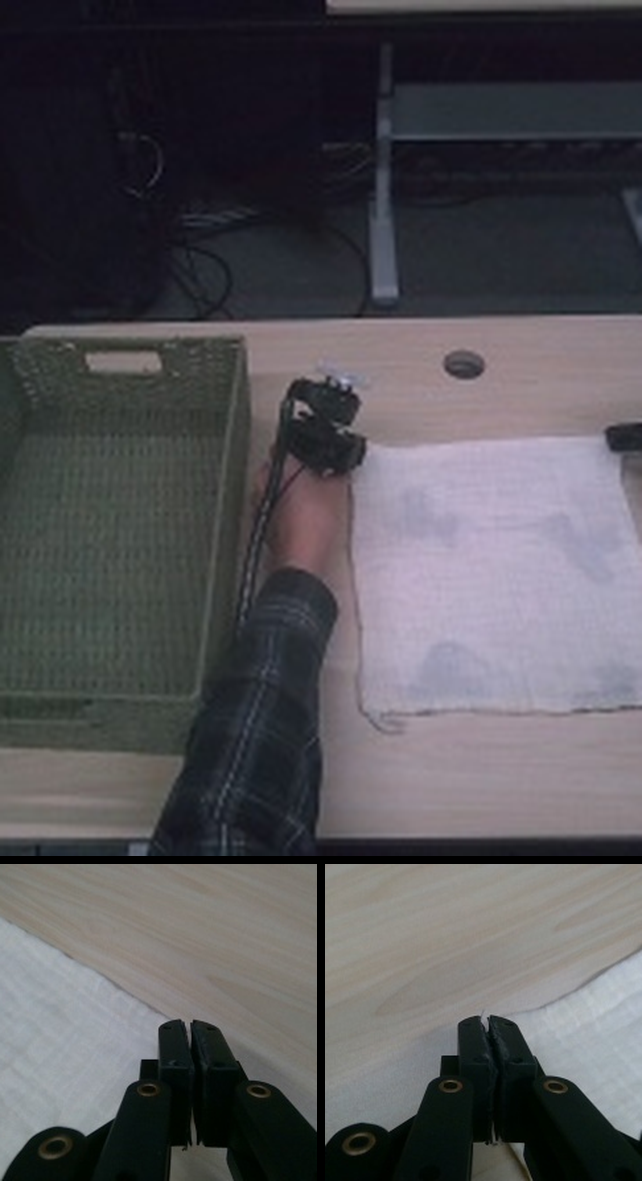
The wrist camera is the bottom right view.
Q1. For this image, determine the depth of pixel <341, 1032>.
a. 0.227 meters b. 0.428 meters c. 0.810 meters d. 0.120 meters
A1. d

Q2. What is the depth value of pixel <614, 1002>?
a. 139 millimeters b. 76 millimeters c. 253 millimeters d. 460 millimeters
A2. a

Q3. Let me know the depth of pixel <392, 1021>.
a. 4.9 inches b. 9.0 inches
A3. a

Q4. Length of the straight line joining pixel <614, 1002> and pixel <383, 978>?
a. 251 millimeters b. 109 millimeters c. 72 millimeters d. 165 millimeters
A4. b

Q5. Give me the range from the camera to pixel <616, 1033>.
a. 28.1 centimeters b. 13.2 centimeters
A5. b

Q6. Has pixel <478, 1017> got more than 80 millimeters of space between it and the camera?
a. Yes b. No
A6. a

